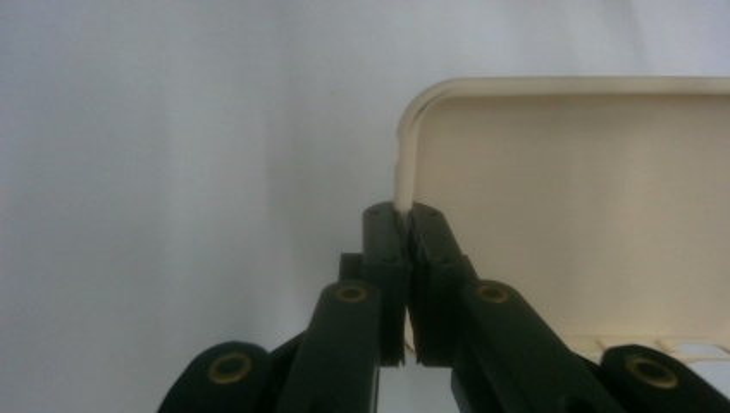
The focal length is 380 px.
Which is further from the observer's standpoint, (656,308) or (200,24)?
(200,24)

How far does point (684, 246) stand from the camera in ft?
0.460

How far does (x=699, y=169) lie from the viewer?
13.3 centimetres

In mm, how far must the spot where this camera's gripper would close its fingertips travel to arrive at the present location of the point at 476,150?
43

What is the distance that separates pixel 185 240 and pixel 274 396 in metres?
0.120

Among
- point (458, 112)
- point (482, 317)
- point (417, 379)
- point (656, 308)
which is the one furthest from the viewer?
point (417, 379)

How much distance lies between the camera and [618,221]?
0.453ft

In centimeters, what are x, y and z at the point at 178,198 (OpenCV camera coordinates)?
(-8.0, -0.3, 16.0)

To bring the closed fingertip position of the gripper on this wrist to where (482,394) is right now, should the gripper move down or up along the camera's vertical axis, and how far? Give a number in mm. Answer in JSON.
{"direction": "down", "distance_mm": 25}

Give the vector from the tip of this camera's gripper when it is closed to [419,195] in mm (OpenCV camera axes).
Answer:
(11, -11, 22)

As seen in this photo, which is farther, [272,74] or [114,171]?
[272,74]

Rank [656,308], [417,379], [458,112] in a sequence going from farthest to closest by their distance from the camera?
[417,379] → [656,308] → [458,112]

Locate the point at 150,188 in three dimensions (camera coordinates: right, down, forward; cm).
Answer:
(-9.1, -0.8, 15.8)

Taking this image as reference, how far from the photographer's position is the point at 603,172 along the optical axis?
0.437 ft

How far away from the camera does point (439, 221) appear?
97mm

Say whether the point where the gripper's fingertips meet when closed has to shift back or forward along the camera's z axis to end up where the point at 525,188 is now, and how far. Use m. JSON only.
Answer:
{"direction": "forward", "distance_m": 0.022}

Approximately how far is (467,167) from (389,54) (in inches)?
4.10

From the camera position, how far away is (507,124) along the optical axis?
0.416 feet

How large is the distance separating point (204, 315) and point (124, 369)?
0.108ft

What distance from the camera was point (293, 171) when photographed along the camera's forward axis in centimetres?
17.6

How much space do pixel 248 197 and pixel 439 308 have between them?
11.7 cm

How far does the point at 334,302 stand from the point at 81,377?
5.09 inches

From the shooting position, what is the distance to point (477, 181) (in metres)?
0.133

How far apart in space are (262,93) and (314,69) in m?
0.030

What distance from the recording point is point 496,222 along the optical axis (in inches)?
5.40

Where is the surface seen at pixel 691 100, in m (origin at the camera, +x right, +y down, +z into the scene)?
(0.110, -0.036, 0.126)

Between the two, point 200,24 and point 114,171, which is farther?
point 200,24
